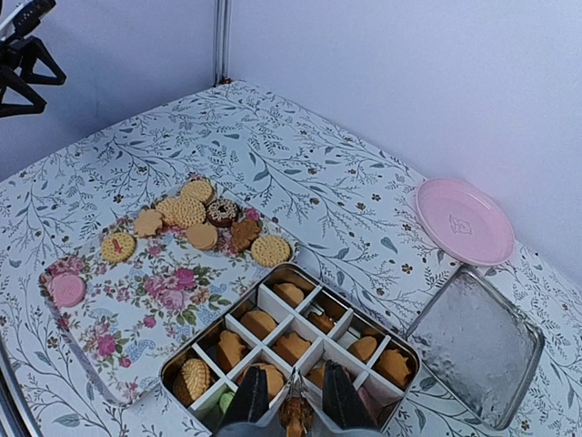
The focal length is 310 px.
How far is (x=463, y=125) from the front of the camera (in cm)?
47.8

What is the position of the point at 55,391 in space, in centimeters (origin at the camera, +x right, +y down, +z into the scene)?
(-25.0, 18.4, 22.5)

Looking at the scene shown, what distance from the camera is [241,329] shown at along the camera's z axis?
0.880ft

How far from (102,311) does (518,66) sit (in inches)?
26.56

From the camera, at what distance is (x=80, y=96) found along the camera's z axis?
1.735 feet

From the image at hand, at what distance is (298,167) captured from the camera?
1.728ft

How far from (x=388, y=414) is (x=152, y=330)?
253 mm

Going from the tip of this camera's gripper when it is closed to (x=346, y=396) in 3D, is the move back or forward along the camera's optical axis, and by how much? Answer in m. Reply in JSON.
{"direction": "back", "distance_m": 0.020}

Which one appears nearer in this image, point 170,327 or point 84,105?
point 170,327

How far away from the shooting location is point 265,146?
1.848 ft

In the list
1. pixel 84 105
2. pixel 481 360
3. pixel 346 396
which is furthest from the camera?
pixel 84 105

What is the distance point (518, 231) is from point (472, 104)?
259mm

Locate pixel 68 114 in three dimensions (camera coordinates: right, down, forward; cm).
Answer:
(-48.5, -22.2, 52.8)

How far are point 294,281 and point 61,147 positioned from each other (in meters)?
0.607

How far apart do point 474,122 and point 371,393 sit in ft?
1.509

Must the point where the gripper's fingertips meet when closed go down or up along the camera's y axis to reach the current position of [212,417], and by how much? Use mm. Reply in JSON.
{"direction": "down", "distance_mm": 125}

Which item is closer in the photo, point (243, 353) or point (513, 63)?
point (243, 353)

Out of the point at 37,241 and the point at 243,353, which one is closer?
the point at 243,353

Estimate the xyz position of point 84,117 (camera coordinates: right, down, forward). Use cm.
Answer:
(-46.6, -22.1, 56.4)

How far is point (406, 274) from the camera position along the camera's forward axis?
39.7 centimetres

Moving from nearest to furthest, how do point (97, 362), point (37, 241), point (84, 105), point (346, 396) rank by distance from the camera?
point (346, 396)
point (97, 362)
point (37, 241)
point (84, 105)

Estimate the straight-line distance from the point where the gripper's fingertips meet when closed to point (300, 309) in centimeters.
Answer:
20.2

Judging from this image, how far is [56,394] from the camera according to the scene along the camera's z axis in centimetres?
22.3

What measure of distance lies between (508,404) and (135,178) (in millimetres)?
629

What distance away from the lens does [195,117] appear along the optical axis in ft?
2.001

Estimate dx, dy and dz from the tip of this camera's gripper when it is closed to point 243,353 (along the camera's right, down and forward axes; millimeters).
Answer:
(-46, 74, 172)

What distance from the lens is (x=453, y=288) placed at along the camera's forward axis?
0.386 m
